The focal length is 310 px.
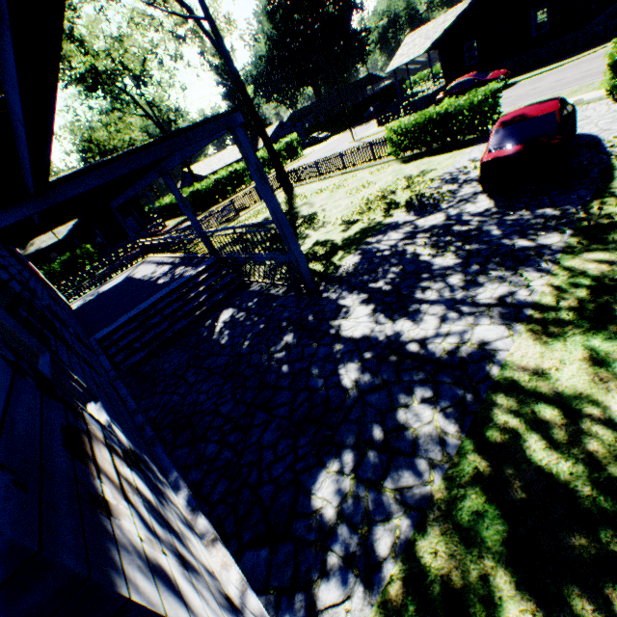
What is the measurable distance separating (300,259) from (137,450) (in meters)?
5.60

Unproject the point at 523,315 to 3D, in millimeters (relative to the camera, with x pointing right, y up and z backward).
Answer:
(3305, -111, -4754)

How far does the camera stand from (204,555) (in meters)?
2.50

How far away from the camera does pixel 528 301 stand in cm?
495

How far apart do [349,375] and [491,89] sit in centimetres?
1497

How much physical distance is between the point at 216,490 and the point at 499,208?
8.74 m

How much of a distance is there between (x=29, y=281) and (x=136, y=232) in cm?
4188

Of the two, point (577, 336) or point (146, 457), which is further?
point (577, 336)

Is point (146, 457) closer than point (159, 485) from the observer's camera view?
No

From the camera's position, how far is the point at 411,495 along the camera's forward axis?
3.38 m

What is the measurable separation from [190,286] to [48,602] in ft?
32.4

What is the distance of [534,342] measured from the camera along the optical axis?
4297mm

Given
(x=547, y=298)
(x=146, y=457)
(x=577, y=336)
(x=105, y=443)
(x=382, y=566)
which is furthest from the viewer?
(x=547, y=298)

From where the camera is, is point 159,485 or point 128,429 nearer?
point 159,485

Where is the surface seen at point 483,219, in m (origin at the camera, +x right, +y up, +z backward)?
(4.39, 2.24, -7.74)

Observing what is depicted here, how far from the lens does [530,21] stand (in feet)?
77.8

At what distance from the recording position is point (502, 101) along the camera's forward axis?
60.7ft

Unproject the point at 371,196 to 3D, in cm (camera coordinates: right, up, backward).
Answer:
(278, 495, -1359)

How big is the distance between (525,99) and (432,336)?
1884 cm

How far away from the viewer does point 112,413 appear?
380cm

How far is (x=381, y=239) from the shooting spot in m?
9.31

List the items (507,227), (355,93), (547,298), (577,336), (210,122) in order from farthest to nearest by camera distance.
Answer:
(355,93), (507,227), (210,122), (547,298), (577,336)

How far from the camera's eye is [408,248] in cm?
813
